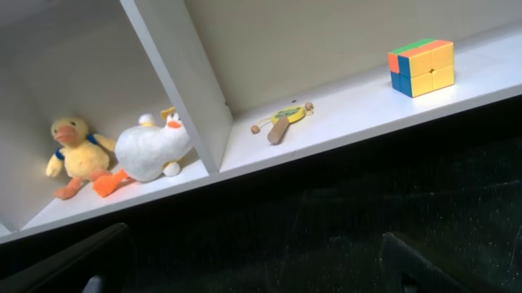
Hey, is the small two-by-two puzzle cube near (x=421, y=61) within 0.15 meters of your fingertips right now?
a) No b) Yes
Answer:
a
